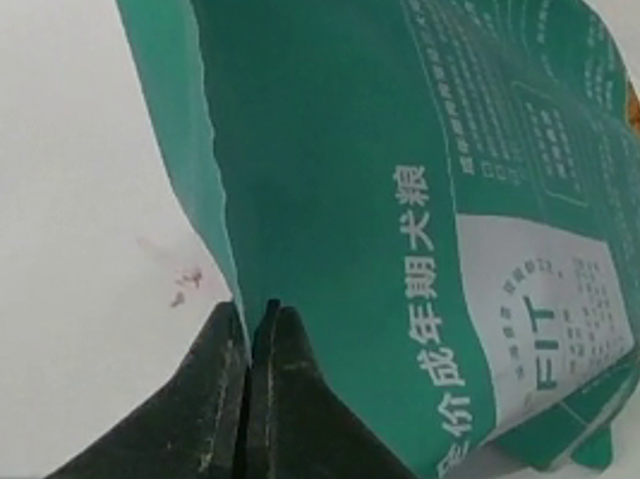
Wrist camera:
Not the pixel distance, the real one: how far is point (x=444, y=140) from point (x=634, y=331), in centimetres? 9 centimetres
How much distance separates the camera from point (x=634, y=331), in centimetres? 25 centimetres
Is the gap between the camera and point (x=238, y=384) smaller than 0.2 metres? yes
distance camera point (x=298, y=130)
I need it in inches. 7 inches
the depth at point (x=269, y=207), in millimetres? 166 millimetres
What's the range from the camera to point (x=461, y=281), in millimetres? 190 millimetres
